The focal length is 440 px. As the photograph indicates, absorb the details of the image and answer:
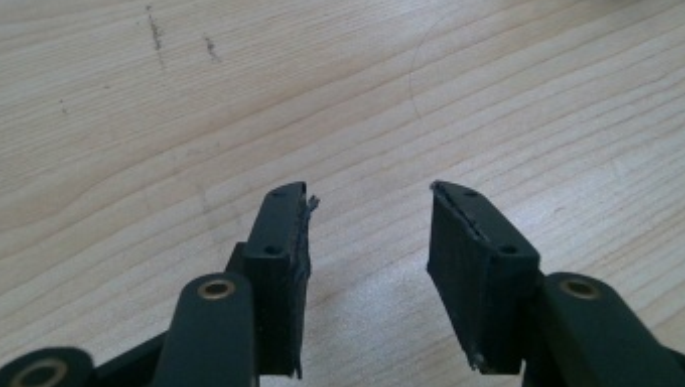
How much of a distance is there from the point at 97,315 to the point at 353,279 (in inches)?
3.09

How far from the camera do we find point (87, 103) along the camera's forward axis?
0.166 m

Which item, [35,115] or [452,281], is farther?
[35,115]

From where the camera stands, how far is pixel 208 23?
0.601 ft

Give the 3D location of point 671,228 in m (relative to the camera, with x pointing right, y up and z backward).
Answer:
(0.100, -0.011, -0.137)

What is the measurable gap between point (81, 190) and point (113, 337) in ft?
0.180

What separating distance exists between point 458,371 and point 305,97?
0.106 meters

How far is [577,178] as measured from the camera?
0.146 m

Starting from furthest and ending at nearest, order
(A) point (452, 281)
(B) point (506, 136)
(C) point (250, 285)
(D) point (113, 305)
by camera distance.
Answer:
1. (B) point (506, 136)
2. (D) point (113, 305)
3. (A) point (452, 281)
4. (C) point (250, 285)

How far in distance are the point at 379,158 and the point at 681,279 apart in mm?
95

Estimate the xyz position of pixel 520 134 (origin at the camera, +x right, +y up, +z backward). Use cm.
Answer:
(6.2, 2.1, -15.4)

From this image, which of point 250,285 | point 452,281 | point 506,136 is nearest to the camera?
point 250,285

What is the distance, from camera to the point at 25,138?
159mm

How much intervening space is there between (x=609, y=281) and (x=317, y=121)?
0.105 m

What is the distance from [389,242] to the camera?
13.7 cm

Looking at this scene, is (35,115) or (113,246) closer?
(113,246)

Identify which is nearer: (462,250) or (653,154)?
(462,250)

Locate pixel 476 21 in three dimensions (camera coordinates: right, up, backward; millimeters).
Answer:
(54, 70, -179)

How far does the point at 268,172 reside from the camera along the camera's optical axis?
0.150 m

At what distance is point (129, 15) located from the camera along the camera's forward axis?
18.8 centimetres

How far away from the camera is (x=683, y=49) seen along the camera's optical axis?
6.62 inches

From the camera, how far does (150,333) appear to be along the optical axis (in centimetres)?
12.6

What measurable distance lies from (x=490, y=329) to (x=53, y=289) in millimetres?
130
